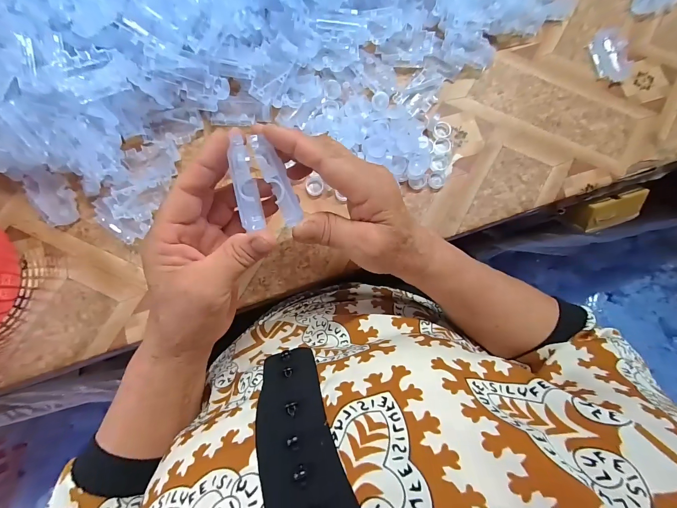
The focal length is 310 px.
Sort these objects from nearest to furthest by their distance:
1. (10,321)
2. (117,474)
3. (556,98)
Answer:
(117,474) → (10,321) → (556,98)

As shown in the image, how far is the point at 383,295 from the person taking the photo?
0.371 m

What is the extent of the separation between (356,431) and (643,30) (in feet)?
1.989

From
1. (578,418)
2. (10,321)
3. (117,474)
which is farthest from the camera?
(10,321)

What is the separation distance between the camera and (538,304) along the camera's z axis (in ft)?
0.962

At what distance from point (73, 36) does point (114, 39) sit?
0.036m

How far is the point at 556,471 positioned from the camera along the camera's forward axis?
146mm

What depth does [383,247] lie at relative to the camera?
0.723ft

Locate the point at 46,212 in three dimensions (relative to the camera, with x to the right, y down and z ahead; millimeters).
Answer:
(-322, -46, 339)

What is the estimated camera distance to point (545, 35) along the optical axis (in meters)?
0.407

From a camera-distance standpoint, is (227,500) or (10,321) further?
(10,321)

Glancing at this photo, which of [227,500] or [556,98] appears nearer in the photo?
[227,500]

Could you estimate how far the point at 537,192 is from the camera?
37.2cm

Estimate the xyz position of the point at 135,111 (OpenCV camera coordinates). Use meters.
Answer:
(-0.227, -0.159, 0.343)

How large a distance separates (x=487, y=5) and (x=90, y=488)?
0.617m

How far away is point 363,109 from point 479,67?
160mm

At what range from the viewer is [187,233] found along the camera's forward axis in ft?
0.702

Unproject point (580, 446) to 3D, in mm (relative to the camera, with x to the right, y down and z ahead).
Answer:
(127, 101, 162)

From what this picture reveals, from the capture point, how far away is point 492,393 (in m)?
0.192

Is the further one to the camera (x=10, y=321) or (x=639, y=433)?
(x=10, y=321)

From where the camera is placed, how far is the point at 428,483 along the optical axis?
0.148 metres

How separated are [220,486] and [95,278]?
0.284 meters

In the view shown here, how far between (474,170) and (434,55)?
154 mm
